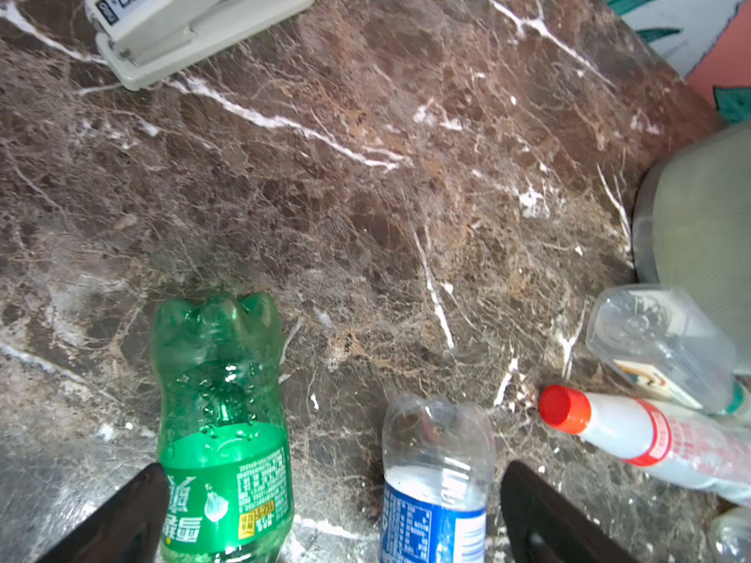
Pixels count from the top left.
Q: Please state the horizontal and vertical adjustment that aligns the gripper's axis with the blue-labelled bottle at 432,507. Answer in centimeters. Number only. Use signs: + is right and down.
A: 5.3, 8.4
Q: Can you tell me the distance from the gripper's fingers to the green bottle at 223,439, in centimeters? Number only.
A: 6.9
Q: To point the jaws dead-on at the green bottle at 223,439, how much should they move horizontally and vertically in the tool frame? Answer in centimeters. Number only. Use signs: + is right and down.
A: -4.5, 3.2
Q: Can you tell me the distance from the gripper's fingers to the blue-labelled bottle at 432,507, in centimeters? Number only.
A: 10.9
